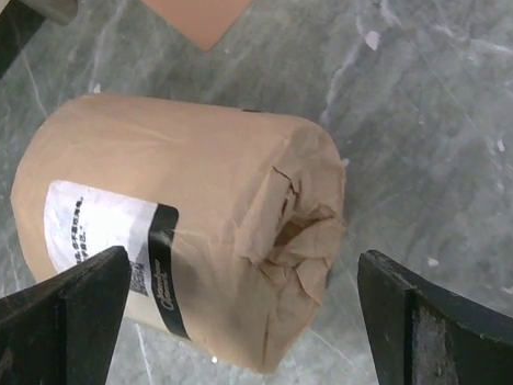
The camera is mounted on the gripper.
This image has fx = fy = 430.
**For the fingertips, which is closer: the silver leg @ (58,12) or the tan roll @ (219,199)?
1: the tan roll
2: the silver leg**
1

